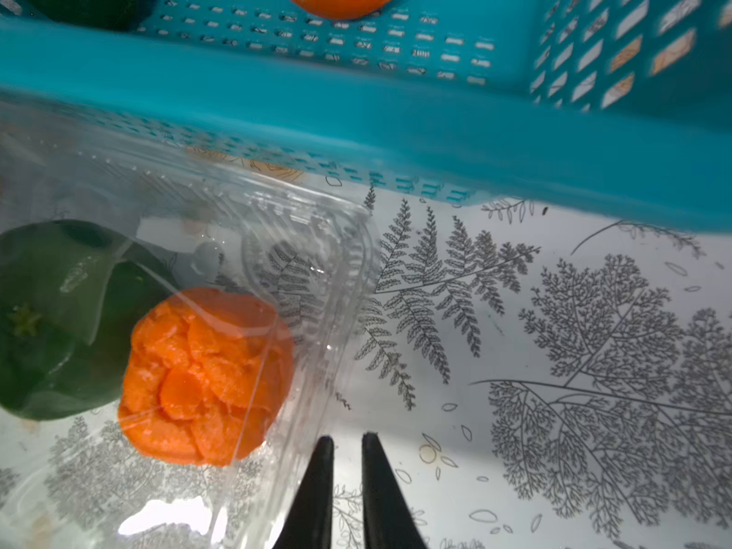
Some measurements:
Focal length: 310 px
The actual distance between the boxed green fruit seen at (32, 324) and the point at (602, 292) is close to 229 mm.
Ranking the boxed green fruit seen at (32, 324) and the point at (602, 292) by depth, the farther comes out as the point at (602, 292).
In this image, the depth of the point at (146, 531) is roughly 144 mm.
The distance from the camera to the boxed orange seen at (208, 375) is 108 mm.
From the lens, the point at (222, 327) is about 114 mm away.
